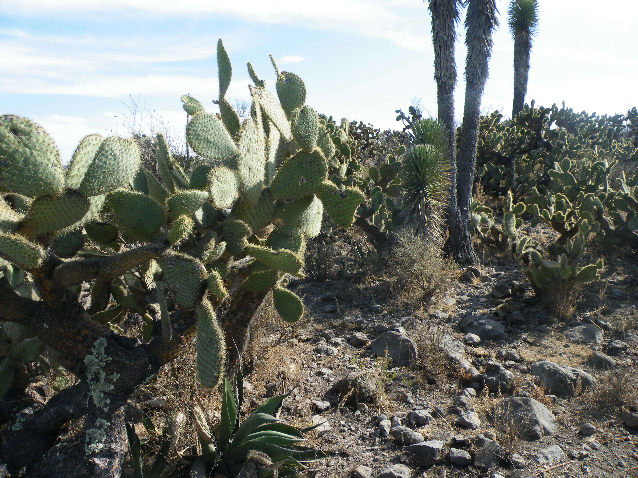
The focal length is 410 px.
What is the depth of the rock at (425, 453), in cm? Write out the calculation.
Endpoints: (404, 451), (443, 441)
True span ≈ 26.2 cm
Span in the image = √((443 - 404)² + (451 - 441)²) = 40 px
Distance from the camera = focal length · true span / span in the image = 410 · 26.2 / 40 = 268.6 cm
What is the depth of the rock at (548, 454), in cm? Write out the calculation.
Endpoints: (533, 460), (563, 452)
True span ≈ 20.5 cm
Span in the image = √((563 - 533)² + (460 - 452)²) = 31 px
Distance from the camera = focal length · true span / span in the image = 410 · 20.5 / 31 = 271.1 cm
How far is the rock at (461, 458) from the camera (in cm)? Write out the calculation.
Endpoints: (449, 456), (471, 456)
True span ≈ 13.9 cm
Span in the image = 471 - 449 = 22 px
Distance from the camera = focal length · true span / span in the image = 410 · 13.9 / 22 = 259.0 cm
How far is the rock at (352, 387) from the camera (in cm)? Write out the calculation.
Endpoints: (332, 388), (377, 388)
True span ≈ 37.3 cm
Span in the image = 377 - 332 = 45 px
Distance from the camera = focal length · true span / span in the image = 410 · 37.3 / 45 = 339.8 cm
